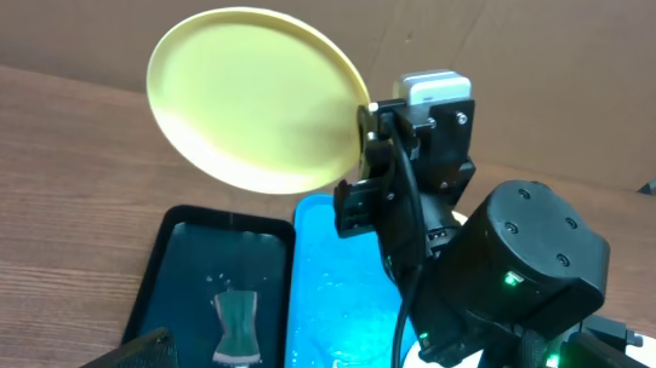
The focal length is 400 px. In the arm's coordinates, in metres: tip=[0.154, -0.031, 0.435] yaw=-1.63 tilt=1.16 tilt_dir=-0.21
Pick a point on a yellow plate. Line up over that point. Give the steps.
Yellow plate: at (256, 87)
Spot straight below the gripper: below the picture
Gap right in the picture ≈ -0.059 m
Gap up in the picture ≈ 0.246 m
Picture right, in the arm's axes = (cos(yaw), sin(yaw)) = (cos(-1.63), sin(-1.63)) = (-0.059, -0.998)
Picture up, in the arm's axes = (-sin(yaw), cos(yaw)) = (0.998, -0.059)
Move = gap right × picture right + gap up × picture up = -0.059 × (-0.059, -0.998) + 0.246 × (0.998, -0.059) = (0.249, 0.044) m
Goal = tip + move = (0.154, -0.031) + (0.249, 0.044) = (0.403, 0.013) m
Distance to move = √(0.249² + 0.044²) = 0.253 m
Lined up before moving (within 0.02 m)? 0.253 ≥ 0.02, so no
